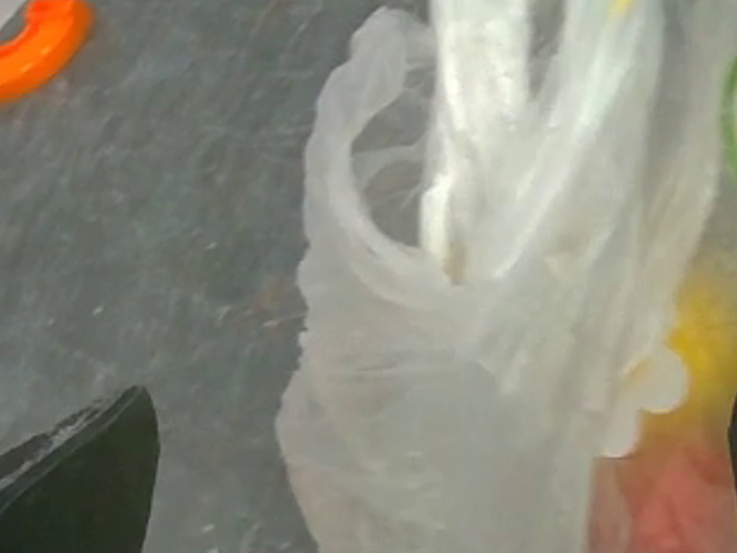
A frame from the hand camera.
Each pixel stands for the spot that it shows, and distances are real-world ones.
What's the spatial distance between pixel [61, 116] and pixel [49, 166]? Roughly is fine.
4 cm

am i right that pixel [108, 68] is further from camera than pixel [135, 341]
yes

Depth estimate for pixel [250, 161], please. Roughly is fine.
52 cm

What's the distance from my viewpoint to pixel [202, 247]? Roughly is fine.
50 cm

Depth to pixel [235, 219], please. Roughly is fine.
50 cm

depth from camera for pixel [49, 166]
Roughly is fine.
57 cm

